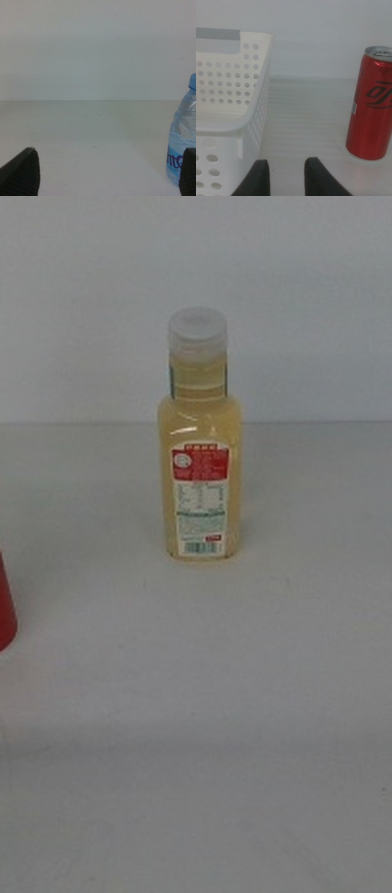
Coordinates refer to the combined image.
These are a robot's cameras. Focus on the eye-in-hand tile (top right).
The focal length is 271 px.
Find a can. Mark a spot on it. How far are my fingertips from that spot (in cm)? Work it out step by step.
Where the fingertips would meet: pixel (293, 174), depth ~ 11.9 cm
Can: pixel (377, 105), depth ~ 32.6 cm
Forward = object depth - fingertip depth = 32.6 - 11.9 = 20.7 cm
Right of the fingertips ~ 10.7 cm
Down from the fingertips ~ -3.3 cm
Total distance = sqrt(forward**2 + right**2 + down**2) = sqrt(20.7**2 + 10.7**2 + (-3.3)**2) = 23.5 cm
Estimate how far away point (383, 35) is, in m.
0.582
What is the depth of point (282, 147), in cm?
40.2
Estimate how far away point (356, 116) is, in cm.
35.1
